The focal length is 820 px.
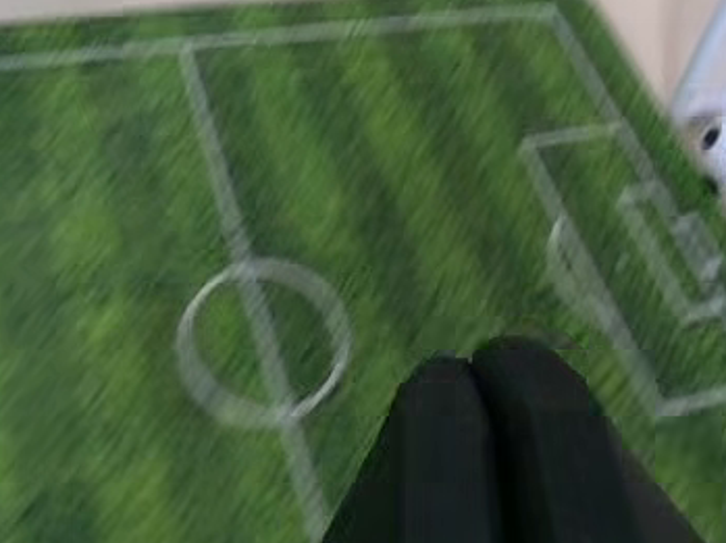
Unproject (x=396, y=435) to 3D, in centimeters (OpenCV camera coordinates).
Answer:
(0.3, 1.5, 7.2)

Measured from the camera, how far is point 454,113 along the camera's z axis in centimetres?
22.3

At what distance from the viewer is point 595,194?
8.28 inches

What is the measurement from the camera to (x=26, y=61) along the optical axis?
0.22 m

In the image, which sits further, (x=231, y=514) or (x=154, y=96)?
(x=154, y=96)

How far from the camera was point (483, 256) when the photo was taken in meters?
0.20

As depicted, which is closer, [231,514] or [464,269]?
[231,514]

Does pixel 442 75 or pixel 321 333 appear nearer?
pixel 321 333

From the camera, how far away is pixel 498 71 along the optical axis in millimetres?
233

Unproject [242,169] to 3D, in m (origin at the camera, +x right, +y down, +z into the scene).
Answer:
(-0.029, -0.025, 0.206)

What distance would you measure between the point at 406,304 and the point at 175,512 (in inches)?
2.63

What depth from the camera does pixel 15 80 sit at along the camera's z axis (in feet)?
0.71

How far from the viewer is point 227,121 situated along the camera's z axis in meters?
0.21

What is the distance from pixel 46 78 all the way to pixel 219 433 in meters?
0.11

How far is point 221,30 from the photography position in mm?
233

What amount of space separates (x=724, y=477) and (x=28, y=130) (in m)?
0.18

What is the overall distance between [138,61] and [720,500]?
0.588 feet

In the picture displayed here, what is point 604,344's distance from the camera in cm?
18.6

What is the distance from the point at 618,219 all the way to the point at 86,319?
129 mm

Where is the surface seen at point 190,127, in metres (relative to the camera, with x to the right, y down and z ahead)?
(-0.043, -0.036, 0.212)

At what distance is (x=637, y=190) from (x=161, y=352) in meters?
0.13
